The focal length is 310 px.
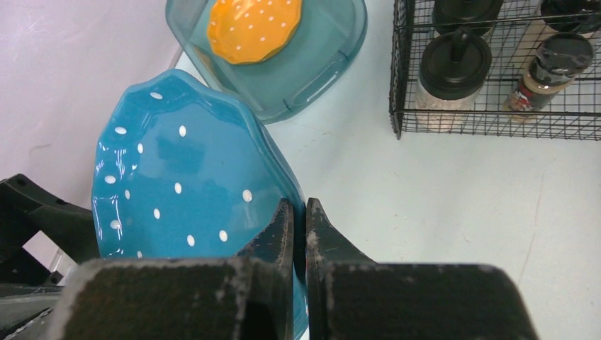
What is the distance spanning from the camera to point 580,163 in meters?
0.354

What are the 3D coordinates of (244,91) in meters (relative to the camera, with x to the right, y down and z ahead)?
(-0.104, -0.144, 0.547)

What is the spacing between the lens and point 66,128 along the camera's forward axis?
56.6 cm

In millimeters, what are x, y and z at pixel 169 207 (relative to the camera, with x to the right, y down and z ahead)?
(-91, 24, 207)

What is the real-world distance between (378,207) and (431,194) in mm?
73

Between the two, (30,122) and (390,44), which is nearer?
(390,44)

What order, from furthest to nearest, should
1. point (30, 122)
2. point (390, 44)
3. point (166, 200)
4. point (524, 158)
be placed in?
point (30, 122) → point (390, 44) → point (524, 158) → point (166, 200)

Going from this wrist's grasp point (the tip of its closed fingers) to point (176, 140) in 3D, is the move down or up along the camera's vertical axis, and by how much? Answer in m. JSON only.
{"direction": "up", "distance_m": 0.037}

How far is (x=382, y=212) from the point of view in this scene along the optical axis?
423 millimetres

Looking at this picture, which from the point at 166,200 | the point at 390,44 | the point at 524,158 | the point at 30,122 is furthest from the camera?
the point at 30,122

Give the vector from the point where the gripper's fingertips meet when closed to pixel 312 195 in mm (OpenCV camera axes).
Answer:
(14, 20, 314)

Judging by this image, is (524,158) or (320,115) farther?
(320,115)

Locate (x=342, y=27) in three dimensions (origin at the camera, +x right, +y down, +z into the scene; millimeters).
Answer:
(65, -238, 500)

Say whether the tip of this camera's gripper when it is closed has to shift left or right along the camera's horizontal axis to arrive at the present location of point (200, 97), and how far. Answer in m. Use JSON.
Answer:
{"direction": "left", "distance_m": 0.056}

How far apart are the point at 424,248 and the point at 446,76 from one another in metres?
0.220

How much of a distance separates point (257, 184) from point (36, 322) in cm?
16.9

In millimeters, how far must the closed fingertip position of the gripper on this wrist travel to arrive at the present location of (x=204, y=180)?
69

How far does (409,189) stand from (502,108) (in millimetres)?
152

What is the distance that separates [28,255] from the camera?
0.844ft

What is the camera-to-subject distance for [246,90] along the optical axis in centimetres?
54.7

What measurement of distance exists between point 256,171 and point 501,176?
1.155ft

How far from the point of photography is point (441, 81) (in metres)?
0.292

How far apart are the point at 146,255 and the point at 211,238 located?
77 mm

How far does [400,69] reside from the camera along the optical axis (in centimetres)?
37.9

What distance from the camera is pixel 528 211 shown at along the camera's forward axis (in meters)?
0.363

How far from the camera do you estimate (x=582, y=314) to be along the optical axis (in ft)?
1.075

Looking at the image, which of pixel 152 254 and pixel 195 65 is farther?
pixel 195 65
